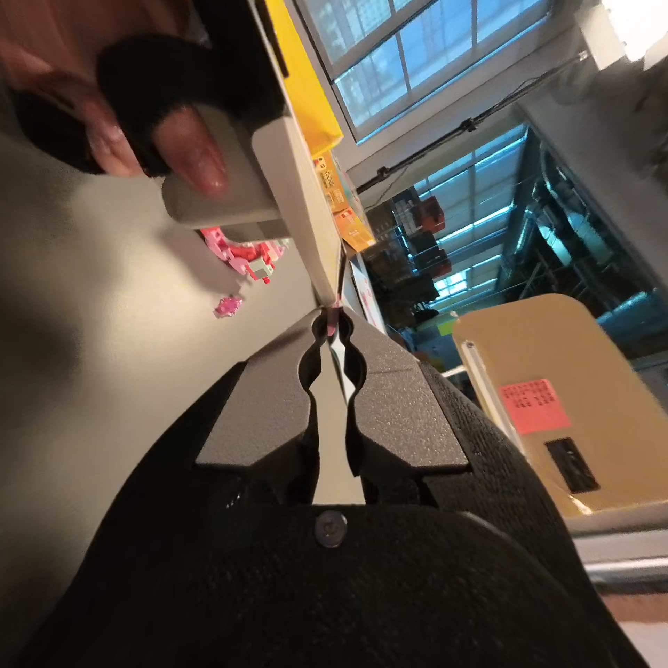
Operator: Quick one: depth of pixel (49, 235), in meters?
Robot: 0.12 meters
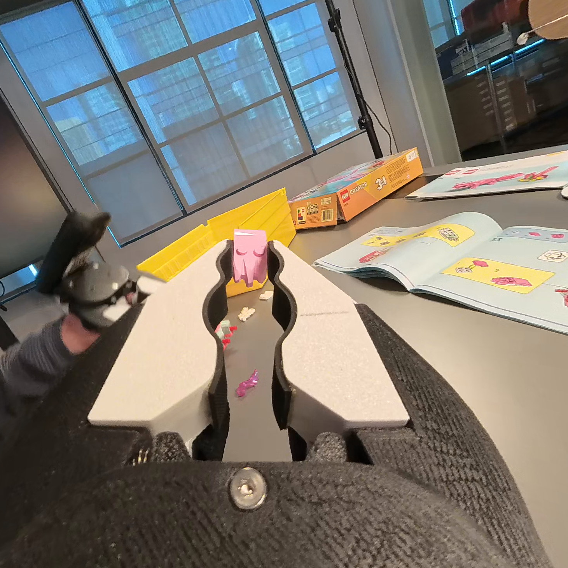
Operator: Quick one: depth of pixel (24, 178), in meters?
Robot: 1.32 meters
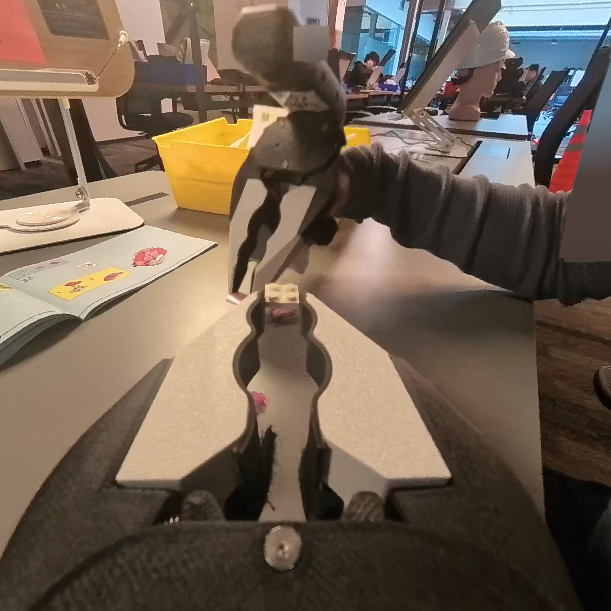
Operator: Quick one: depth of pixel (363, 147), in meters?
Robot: 0.32 meters
